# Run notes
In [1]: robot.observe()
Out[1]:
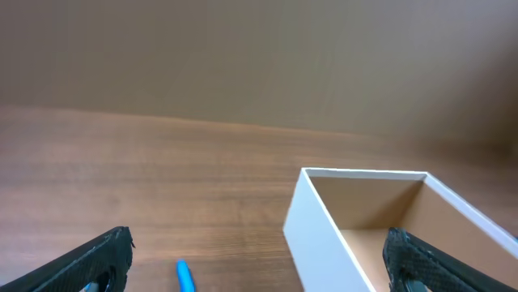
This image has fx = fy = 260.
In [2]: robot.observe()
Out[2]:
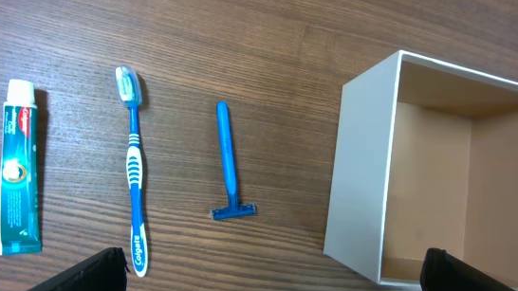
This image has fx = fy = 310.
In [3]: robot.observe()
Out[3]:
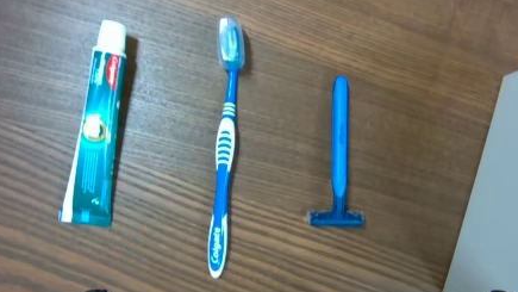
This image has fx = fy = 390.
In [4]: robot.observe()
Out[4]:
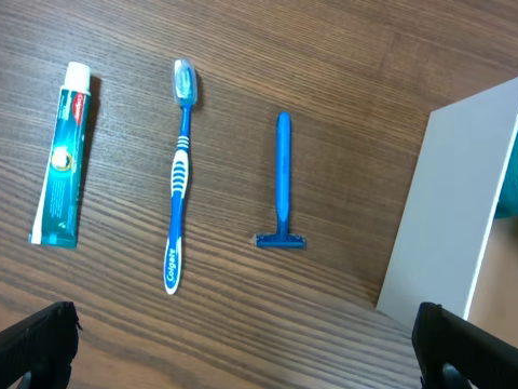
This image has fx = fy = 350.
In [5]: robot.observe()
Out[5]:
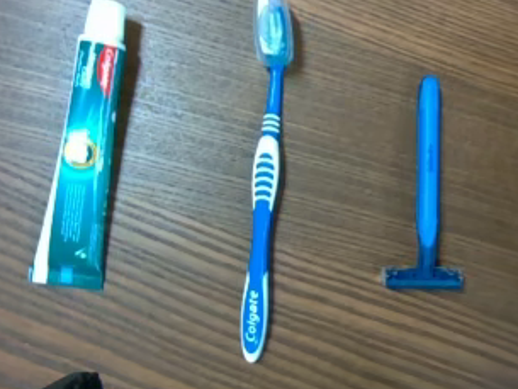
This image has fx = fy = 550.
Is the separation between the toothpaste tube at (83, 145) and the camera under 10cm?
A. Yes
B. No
B
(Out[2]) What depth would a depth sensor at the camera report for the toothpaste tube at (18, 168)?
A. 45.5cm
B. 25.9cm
B
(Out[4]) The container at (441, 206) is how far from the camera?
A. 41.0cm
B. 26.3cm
B
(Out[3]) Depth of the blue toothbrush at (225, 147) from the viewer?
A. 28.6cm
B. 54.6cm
A
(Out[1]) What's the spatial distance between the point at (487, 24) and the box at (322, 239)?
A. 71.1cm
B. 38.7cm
A
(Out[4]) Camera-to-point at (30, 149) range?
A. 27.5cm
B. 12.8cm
A
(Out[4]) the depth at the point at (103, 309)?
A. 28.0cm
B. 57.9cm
A
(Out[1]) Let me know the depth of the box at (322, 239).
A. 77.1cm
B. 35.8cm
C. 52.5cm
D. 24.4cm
D
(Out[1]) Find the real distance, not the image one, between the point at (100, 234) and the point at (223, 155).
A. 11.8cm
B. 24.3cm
B
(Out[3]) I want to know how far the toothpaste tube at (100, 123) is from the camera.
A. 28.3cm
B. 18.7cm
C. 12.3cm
A
